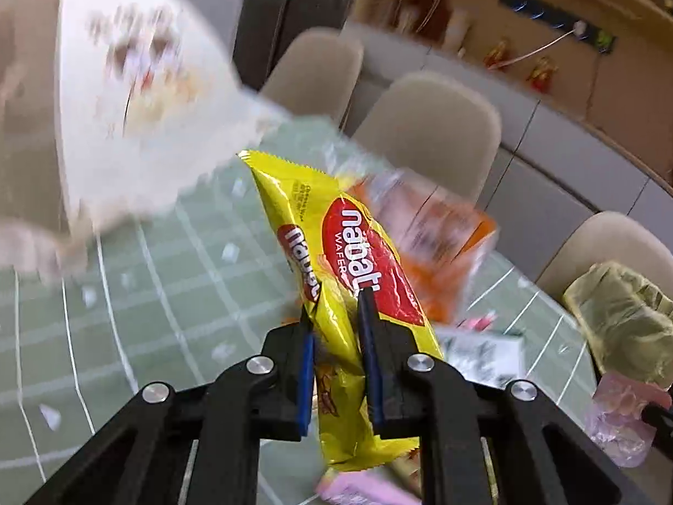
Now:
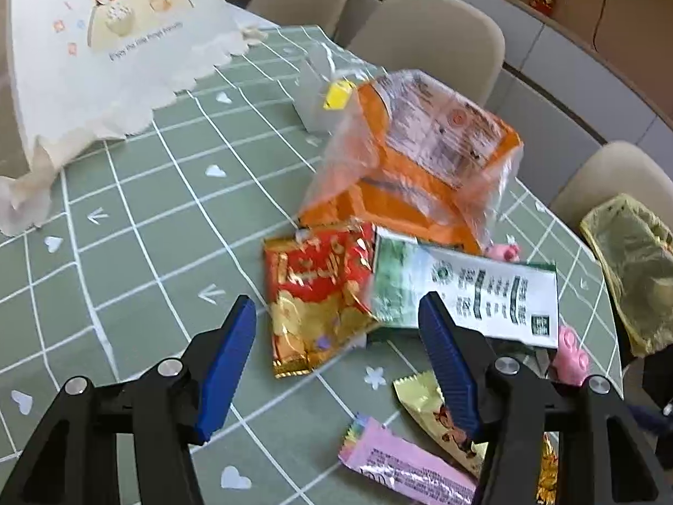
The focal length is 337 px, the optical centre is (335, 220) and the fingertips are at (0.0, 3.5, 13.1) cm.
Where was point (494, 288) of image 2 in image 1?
[463, 353]
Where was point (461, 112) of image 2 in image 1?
[439, 207]
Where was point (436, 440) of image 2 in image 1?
[404, 480]
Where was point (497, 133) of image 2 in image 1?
[472, 223]
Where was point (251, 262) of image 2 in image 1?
[258, 327]
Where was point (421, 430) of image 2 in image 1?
[393, 473]
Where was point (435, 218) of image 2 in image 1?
[416, 297]
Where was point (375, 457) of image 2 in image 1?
[348, 491]
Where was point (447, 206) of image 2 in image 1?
[427, 287]
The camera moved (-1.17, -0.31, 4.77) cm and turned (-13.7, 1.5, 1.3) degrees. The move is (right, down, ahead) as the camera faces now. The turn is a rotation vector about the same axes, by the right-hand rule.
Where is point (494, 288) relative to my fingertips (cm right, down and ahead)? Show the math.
Match in image 1: (463, 353)
Lens distortion: large, but it has little effect on this depth
With the camera's turn undone = (463, 353) rotated by (13.7, -1.5, -1.3) degrees = (448, 263)
Parallax in x = 448 - 494 = -46 px
Pixels from centre = 448 - 335 = 113 px
Depth = (focal length · move right - pixels from centre · move ahead) / parallax = (337 · (-1.17) - 113 · 4.77) / (-46) = (-394.29 - 539.01) / (-46) = -933.3 / (-46) = 20.3 cm
Right of the camera ≈ 10.6 cm
Down from the camera ≈ 4.5 cm
Offset = (right, down, depth) - fingertips = (10.6, 4.5, 20.3) - (0.0, 3.5, 13.1) = (10.6, 1.0, 7.2) cm
Would closing now pinch that exact spot? no
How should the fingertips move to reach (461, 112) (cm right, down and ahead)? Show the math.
Match in image 1: (439, 207)
Lens distortion: too large to triangulate
Depth ≈ 22.5 cm
Right of the camera ≈ 9.2 cm
Down from the camera ≈ -7.8 cm
Offset = (right, down, depth) - fingertips = (9.2, -7.8, 22.5) - (0.0, 3.5, 13.1) = (9.2, -11.3, 9.4) cm
Would closing now pinch that exact spot? no
